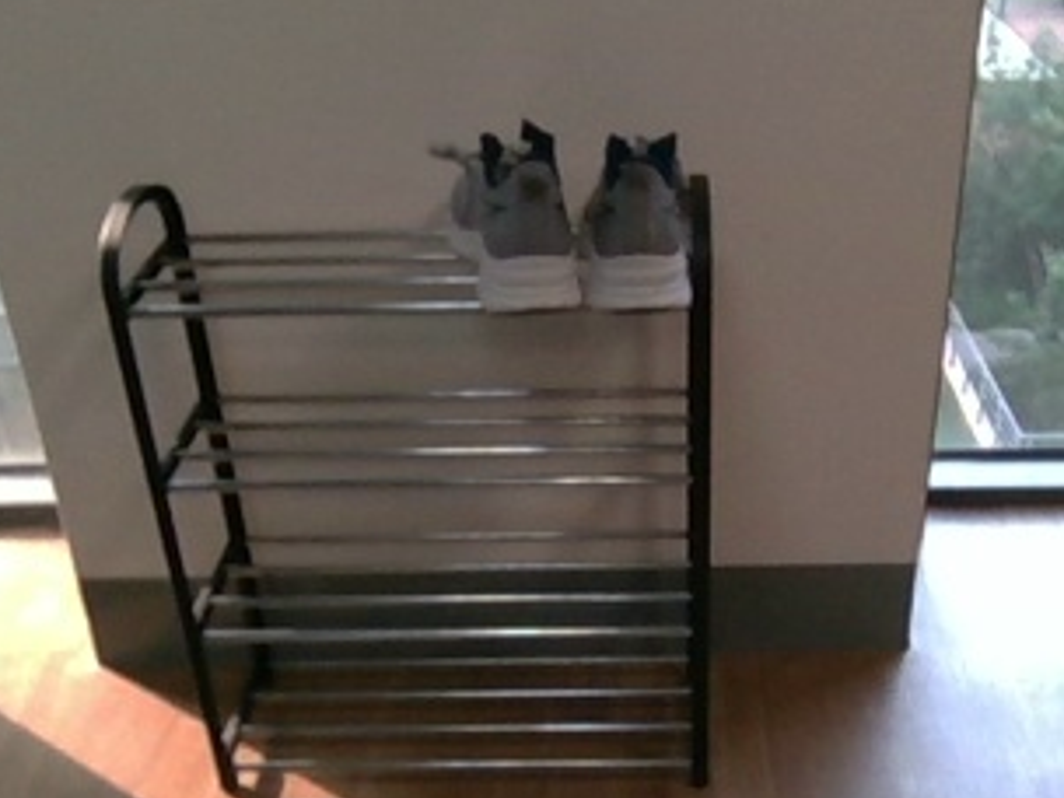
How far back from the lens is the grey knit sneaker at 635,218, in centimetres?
100.7 cm

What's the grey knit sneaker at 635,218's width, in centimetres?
7.2 cm

